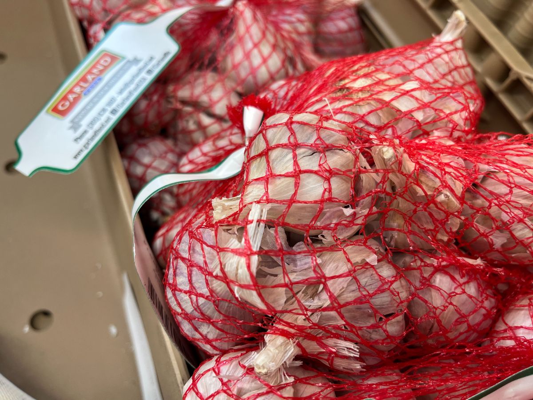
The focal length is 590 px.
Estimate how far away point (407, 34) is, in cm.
31.5
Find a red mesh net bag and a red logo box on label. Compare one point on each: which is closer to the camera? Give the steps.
Red mesh net bag: pixel (394, 90), depth ≈ 22.3 cm
Red logo box on label: pixel (82, 84), depth ≈ 26.1 cm
Depths: 22.3 < 26.1
Closer to the camera: red mesh net bag
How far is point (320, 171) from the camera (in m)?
0.18
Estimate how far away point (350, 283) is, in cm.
19.0
